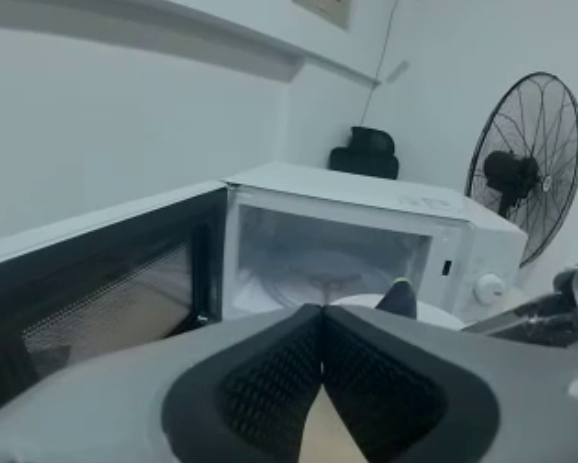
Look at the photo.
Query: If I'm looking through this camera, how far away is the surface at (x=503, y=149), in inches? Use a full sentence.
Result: The camera sees the surface at (x=503, y=149) at a depth of 35.9 in.
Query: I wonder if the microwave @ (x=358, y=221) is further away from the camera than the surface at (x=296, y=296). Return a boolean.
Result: false
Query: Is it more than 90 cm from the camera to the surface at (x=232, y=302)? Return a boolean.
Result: false
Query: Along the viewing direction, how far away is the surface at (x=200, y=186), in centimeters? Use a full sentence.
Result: In camera coordinates, the surface at (x=200, y=186) has a depth of 35.1 cm.
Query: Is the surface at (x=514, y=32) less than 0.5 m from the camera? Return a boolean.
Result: false
